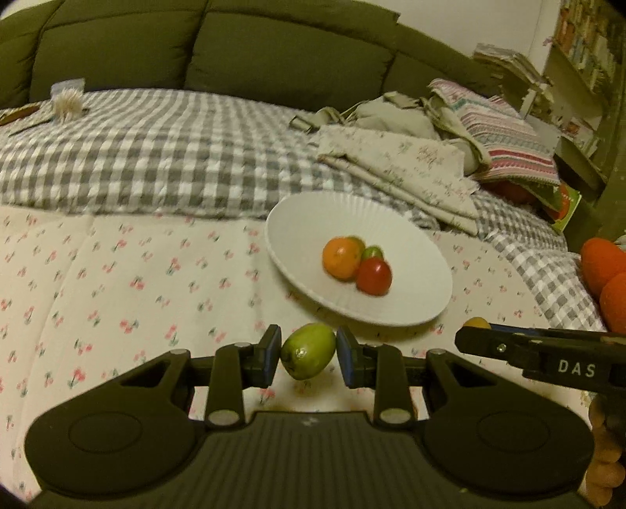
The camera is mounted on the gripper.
Input: What distance separates the orange fruit at <341, 258> from the green fruit at <372, 252>?
Output: 4.3 centimeters
Input: depth from camera for point <459, 206>
Output: 45.1 centimeters
Input: Distance of the green fruit at <372, 252> from the lens?
Output: 31.0 centimeters
Input: If I'm looking through this camera, how far away is the grey checked blanket at <156, 156>?
Output: 31.0 centimeters
Input: How far into the scene is the striped pillow at <504, 132>, counting from the camera?
Output: 53.8 centimeters
Input: Depth of the orange fruit at <341, 258> from the viewer?
Output: 28.7 centimeters
Input: Not the pixel distance, the real one: how far is the white ribbed plate at <313, 219> from the grey checked blanket at <156, 156>?
Output: 21.4 centimeters
